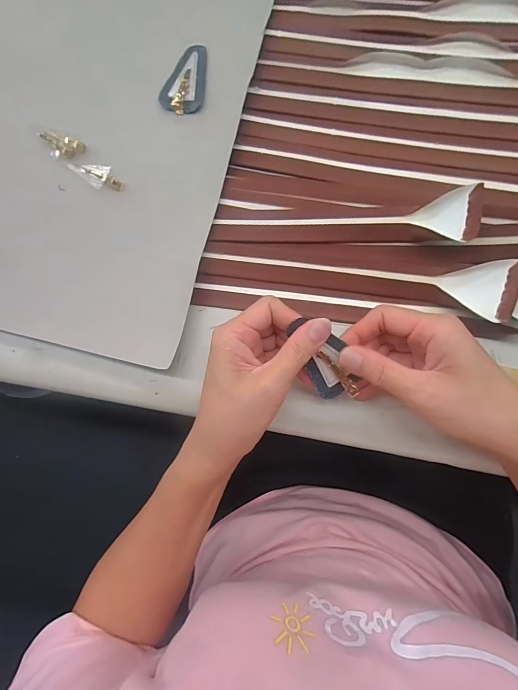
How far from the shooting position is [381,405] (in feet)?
0.955

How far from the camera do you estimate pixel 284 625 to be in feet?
0.737

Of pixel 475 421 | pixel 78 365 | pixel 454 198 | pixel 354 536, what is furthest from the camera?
pixel 354 536

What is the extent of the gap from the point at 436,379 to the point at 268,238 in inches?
7.11

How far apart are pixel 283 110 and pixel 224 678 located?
1.378ft

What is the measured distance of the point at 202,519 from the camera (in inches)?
11.03

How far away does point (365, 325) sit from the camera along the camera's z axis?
0.257 metres

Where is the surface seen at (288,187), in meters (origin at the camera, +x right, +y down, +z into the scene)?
(0.027, -0.141, 0.319)

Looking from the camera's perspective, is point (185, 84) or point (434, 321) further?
point (185, 84)

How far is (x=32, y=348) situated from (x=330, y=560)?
342 millimetres

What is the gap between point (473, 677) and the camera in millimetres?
201

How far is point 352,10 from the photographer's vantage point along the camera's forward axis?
0.329m

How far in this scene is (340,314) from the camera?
0.297m

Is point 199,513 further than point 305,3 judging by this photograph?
No

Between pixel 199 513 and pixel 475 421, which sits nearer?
pixel 475 421

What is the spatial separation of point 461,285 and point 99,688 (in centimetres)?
37.4

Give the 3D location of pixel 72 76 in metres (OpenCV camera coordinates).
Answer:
(-0.185, -0.268, 0.356)

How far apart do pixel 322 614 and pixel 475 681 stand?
0.292 feet

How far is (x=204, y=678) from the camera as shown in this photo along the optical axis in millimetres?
190

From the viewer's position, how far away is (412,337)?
240 mm

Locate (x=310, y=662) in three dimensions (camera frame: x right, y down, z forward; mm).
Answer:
(30, 185, 208)

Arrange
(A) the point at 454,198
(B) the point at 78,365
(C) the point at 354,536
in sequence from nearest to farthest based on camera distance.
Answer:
(A) the point at 454,198 < (B) the point at 78,365 < (C) the point at 354,536

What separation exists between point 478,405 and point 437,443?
8.3 cm
